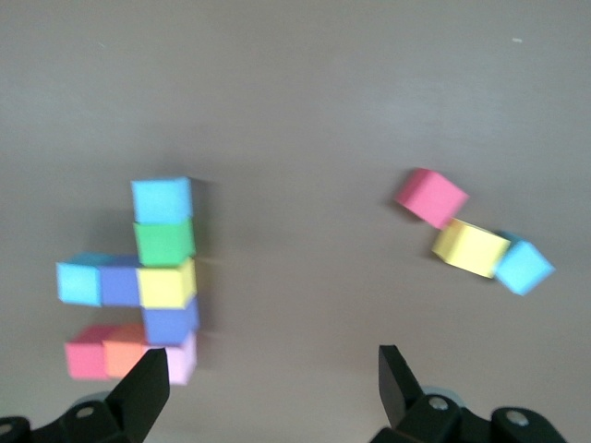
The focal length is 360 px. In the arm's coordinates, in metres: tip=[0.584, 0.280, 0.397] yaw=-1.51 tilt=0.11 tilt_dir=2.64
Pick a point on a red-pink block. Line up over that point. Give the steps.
Red-pink block: pixel (429, 196)
Where the gripper would land: (303, 207)
Error right in the image ≈ 0.175 m
Error up in the image ≈ 0.024 m
Image right, in the arm's axes = (cos(yaw), sin(yaw)) = (cos(-1.51), sin(-1.51)) = (0.061, -0.998)
Image up, in the arm's axes = (-sin(yaw), cos(yaw)) = (0.998, 0.061)
Move = error right × image right + error up × image up = 0.175 × (0.061, -0.998) + 0.024 × (0.998, 0.061) = (0.035, -0.173) m
Goal = tip + move = (0.584, 0.280) + (0.035, -0.173) = (0.619, 0.107) m
Length of the move = √(0.035² + (-0.173)²) = 0.177 m
Lined up before moving (within 0.02 m)? 0.177 ≥ 0.02, so no
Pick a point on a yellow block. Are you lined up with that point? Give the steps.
Yellow block: pixel (466, 246)
Where the gripper would land: (303, 207)
Error right in the image ≈ 0.232 m
Error up in the image ≈ -0.048 m
Image right, in the arm's axes = (cos(yaw), sin(yaw)) = (cos(-1.51), sin(-1.51)) = (0.061, -0.998)
Image up, in the arm's axes = (-sin(yaw), cos(yaw)) = (0.998, 0.061)
Move = error right × image right + error up × image up = 0.232 × (0.061, -0.998) + (-0.048) × (0.998, 0.061) = (-0.034, -0.234) m
Goal = tip + move = (0.584, 0.280) + (-0.034, -0.234) = (0.550, 0.046) m
Length of the move = √((-0.034)² + (-0.234)²) = 0.236 m
Lined up (within 0.02 m)? 0.236 ≥ 0.02, so no
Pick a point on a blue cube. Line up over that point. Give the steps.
Blue cube: pixel (162, 202)
Where the gripper would land: (303, 207)
Error right in the image ≈ -0.192 m
Error up in the image ≈ 0.019 m
Image right, in the arm's axes = (cos(yaw), sin(yaw)) = (cos(-1.51), sin(-1.51)) = (0.061, -0.998)
Image up, in the arm's axes = (-sin(yaw), cos(yaw)) = (0.998, 0.061)
Move = error right × image right + error up × image up = -0.192 × (0.061, -0.998) + 0.019 × (0.998, 0.061) = (0.007, 0.193) m
Goal = tip + move = (0.584, 0.280) + (0.007, 0.193) = (0.591, 0.473) m
Length of the move = √(0.007² + 0.193²) = 0.193 m
Lined up before moving (within 0.02 m)? 0.193 ≥ 0.02, so no
